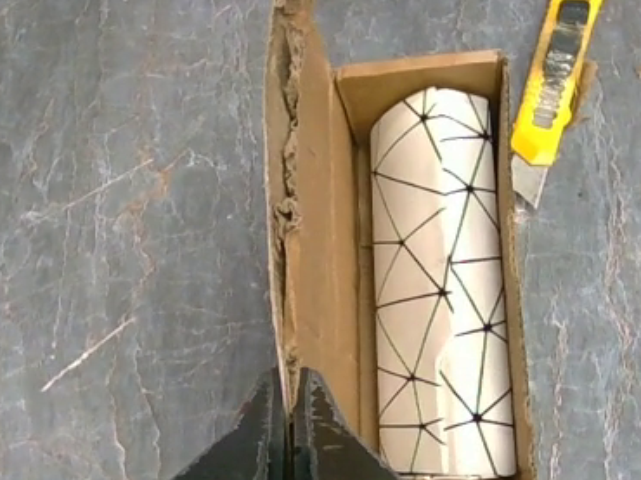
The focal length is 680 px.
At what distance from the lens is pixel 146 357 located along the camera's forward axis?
360 millimetres

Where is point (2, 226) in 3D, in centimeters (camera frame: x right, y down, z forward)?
(-18.6, -0.8, 39.1)

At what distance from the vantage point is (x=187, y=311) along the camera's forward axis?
36.1 cm

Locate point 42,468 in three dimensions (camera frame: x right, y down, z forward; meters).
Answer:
(-0.153, 0.125, 0.358)

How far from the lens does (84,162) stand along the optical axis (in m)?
0.390

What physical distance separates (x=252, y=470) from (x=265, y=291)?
0.879 feet

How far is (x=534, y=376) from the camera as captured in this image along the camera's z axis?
1.060ft

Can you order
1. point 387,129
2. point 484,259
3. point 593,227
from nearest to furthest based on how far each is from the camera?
point 484,259, point 387,129, point 593,227

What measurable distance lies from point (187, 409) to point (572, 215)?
218mm

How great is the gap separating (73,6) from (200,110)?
10.8 centimetres

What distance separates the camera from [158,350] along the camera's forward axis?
1.179 ft

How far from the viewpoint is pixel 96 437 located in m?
0.356

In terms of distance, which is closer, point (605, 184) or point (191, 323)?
point (605, 184)

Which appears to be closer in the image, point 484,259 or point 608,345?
point 484,259

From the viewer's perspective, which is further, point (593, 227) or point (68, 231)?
point (68, 231)

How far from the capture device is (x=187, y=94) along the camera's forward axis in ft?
1.265

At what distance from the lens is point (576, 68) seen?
13.45 inches

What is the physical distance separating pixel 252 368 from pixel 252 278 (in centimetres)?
4.7

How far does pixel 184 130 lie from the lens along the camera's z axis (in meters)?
0.382

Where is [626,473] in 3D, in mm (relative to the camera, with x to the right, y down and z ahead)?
(141, 108, 308)

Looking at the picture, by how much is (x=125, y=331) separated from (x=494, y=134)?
0.705ft

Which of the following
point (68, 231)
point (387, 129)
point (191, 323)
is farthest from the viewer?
point (68, 231)

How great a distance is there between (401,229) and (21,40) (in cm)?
27.2
